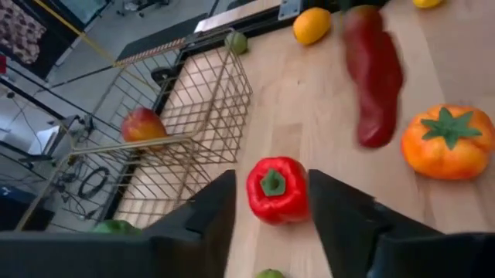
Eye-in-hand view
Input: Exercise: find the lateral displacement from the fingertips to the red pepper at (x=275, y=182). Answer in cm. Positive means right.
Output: +1.8
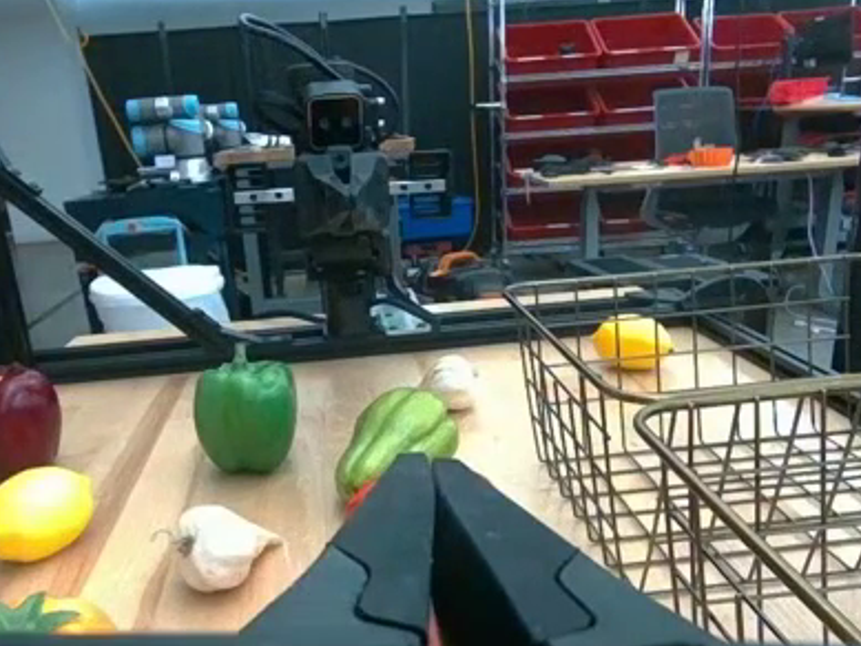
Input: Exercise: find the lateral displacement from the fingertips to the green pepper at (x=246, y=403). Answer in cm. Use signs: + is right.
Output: -9.4
